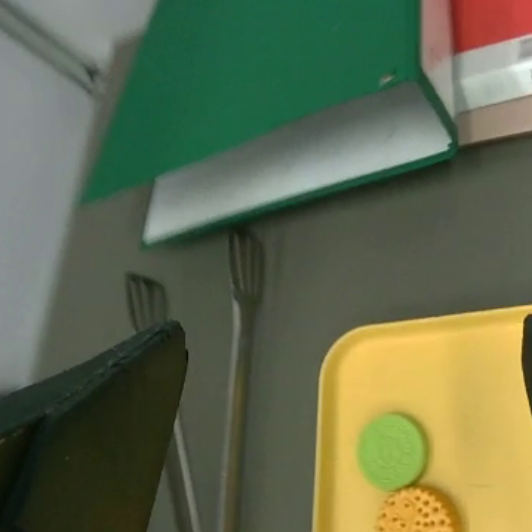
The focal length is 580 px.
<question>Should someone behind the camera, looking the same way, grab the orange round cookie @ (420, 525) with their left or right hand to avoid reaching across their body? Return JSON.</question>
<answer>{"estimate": "right"}</answer>
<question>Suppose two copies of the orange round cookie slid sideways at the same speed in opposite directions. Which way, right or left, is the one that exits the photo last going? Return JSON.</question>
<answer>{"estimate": "left"}</answer>
